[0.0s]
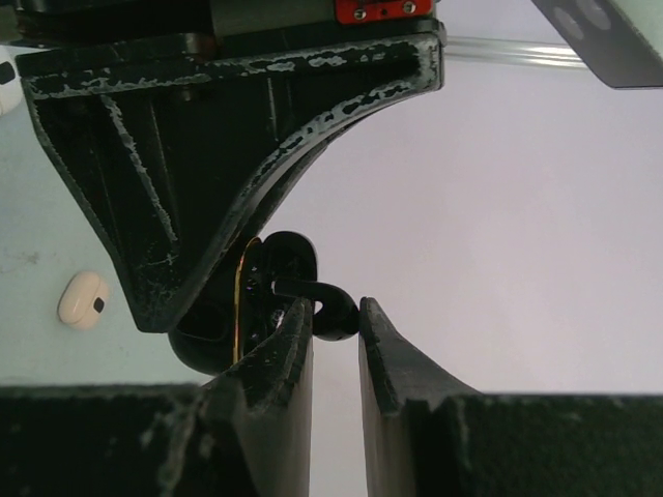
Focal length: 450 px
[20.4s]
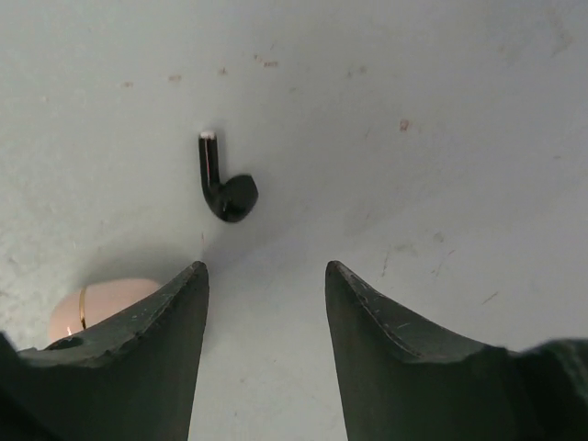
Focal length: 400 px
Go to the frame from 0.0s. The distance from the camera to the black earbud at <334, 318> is 141 mm.
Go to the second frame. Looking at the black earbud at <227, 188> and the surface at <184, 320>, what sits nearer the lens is the surface at <184, 320>.
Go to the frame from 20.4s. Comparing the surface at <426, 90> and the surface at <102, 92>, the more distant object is the surface at <426, 90>.
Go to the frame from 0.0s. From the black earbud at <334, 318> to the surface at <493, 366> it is 668 mm.
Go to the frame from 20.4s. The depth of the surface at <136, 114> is 123 mm.
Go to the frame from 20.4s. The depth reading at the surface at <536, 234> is 196 mm.
